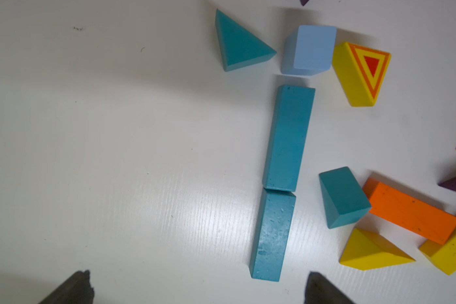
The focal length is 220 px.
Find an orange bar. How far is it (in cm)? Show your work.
Location: (397, 207)
Edges: (364, 192), (451, 232)
Size in the image = sqrt((451 - 364)**2 + (232 - 192)**2) = 96 px
Actual size ~ 9.0 cm
Depth = focal length * actual size / size in the image = 220 * 9.0 / 96 = 20.6 cm
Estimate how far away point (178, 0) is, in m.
0.19
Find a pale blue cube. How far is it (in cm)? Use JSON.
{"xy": [310, 43], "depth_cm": 17.0}
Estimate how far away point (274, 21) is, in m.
0.20
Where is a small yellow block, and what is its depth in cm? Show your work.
Location: (371, 252)
Edges: (374, 268), (383, 237)
Size in the image = sqrt((383 - 374)**2 + (268 - 237)**2) = 32 px
Actual size ~ 3.0 cm
Depth = focal length * actual size / size in the image = 220 * 3.0 / 32 = 20.6 cm
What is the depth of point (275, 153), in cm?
20.3
